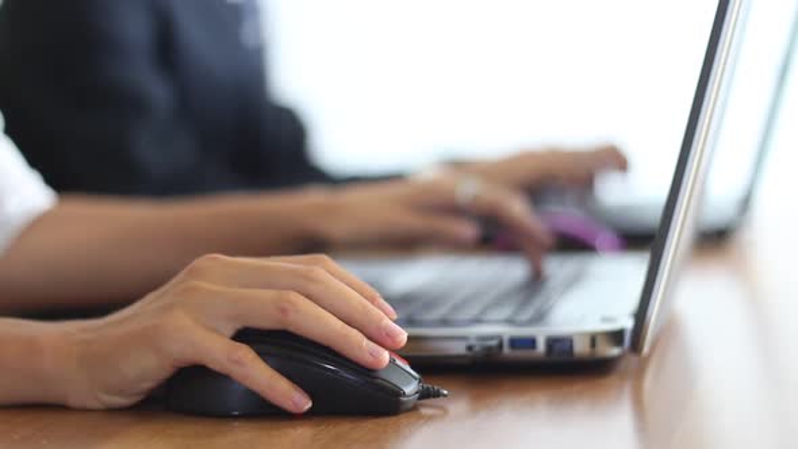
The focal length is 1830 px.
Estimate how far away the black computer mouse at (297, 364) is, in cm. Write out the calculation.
Edge pixels: (162, 388), (447, 390)
Actual span ~ 11.7 cm
Span in the image = sqrt((447 - 162)**2 + (390 - 388)**2) = 285 px
Distance = focal length * actual span / span in the image = 1830 * 11.7 / 285 = 75.1 cm
